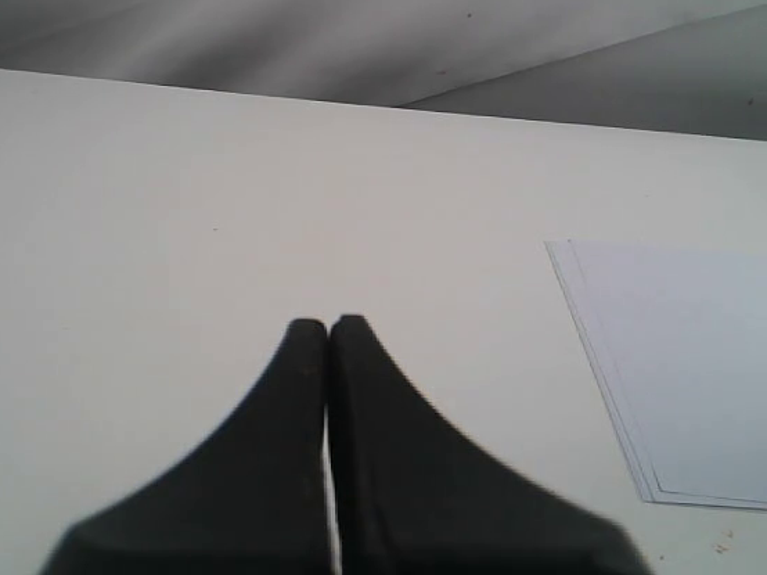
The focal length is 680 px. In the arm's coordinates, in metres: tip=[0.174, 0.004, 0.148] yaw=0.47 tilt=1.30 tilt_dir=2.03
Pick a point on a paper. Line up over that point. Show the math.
Paper: pixel (670, 319)
Going straight down, the gripper lands: below the picture
Error right in the picture ≈ 0.221 m
Error up in the picture ≈ 0.226 m
Picture right, in the arm's axes = (cos(yaw), sin(yaw)) = (cos(0.47), sin(0.47)) = (0.892, 0.453)
Picture up, in the arm's axes = (-sin(yaw), cos(yaw)) = (-0.453, 0.892)
Move = error right * picture right + error up * picture up = 0.221 * (0.892, 0.453) + 0.226 * (-0.453, 0.892) = (0.095, 0.302) m
New position = tip + move = (0.174, 0.004) + (0.095, 0.302) = (0.269, 0.306) m
Length of the move = sqrt(0.095^2 + 0.302^2) = 0.317 m
Already lined up (within 0.02 m)? 0.317 >= 0.02, so no
